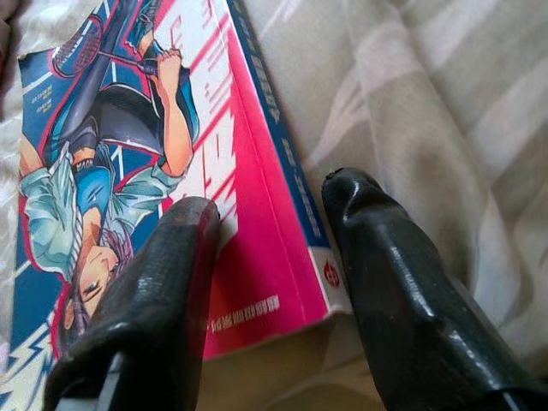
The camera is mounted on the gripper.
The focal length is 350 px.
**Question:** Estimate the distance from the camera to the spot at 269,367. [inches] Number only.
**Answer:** 3.6

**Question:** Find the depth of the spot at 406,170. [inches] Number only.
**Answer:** 3.4

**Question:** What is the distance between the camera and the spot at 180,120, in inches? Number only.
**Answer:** 5.0

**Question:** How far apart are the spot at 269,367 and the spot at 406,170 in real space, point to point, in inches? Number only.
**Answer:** 2.5

